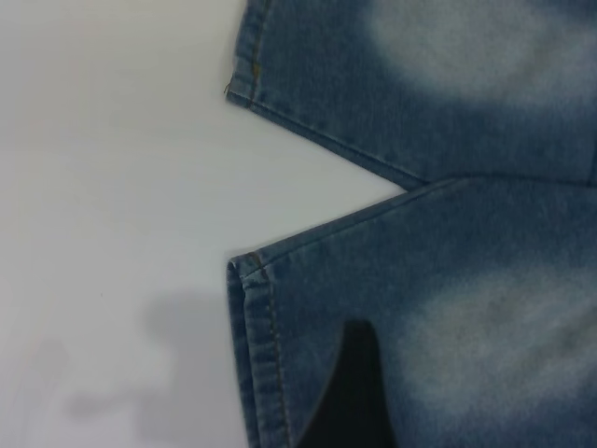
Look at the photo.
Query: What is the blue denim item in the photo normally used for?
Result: It is normally worn as clothing on the lower body.
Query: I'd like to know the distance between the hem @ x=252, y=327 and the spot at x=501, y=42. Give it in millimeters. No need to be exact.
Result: 233 mm
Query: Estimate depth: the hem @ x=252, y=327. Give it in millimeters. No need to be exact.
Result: 317 mm
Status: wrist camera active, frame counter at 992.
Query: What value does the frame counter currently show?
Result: The frame counter shows 992.
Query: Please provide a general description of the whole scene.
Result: A blue denim garment with faded patches lies on a plain, pale surface, with its two leg sections spread apart. A dark, blurry shape, which appears to be part of the gripper, is visible near the bottom of the view.
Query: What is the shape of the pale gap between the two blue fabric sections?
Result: The gap is shaped like a wedge, or a sideways V.
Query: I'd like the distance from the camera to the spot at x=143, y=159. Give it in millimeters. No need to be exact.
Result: 331 mm
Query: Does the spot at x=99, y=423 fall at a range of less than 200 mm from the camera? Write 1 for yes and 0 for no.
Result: 0
